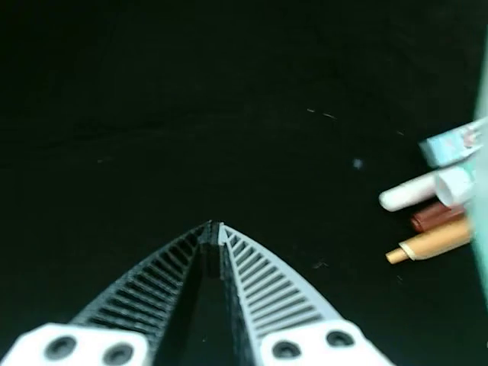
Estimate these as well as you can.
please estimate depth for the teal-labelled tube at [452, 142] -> Roughly 20.7 cm.
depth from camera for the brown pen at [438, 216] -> Roughly 20.5 cm.
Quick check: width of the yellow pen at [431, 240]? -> Roughly 1.5 cm.
